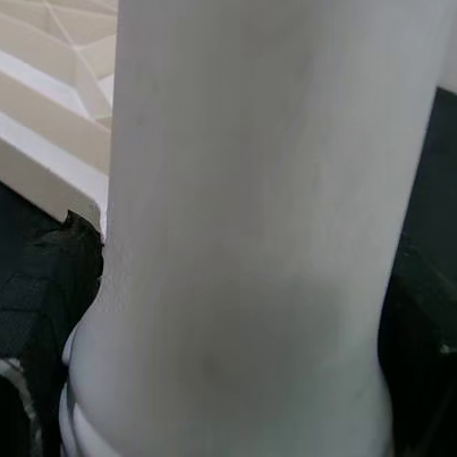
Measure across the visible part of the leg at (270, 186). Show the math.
Physical size ≈ 4.0 cm
Edge pixels: (110, 165), (407, 204)
Size in pixels = √((407 - 110)² + (204 - 165)²) = 300 px
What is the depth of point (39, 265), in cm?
7.3
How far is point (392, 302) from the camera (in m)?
0.07
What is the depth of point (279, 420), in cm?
5.8
